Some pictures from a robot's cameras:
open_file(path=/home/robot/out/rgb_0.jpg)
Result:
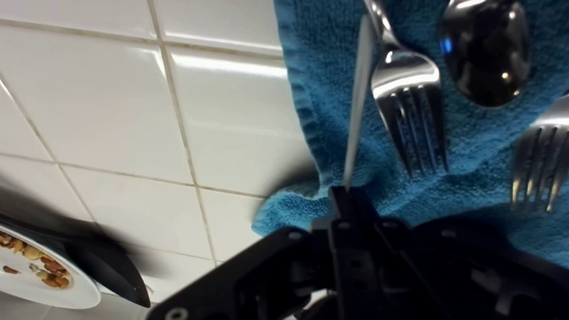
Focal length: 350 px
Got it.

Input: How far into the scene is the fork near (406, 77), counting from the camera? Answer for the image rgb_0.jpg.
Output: 15.2 centimeters
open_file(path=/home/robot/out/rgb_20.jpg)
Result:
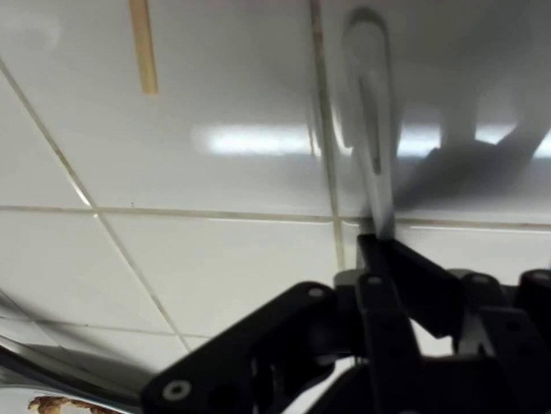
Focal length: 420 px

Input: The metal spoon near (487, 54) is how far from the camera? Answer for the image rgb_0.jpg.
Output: 13.6 centimeters
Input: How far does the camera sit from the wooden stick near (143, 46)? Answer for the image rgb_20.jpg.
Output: 13.2 centimeters
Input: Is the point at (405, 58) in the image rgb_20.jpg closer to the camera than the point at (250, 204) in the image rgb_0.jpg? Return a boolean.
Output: True
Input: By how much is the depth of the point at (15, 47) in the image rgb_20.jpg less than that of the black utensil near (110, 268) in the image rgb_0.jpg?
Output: 19.1 centimeters
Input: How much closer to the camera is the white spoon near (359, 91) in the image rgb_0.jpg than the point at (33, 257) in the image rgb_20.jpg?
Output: 8.2 centimeters
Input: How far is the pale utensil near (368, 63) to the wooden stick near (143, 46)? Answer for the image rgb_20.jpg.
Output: 6.8 centimeters
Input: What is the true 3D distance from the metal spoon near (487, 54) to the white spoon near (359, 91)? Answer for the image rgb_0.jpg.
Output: 5.1 centimeters
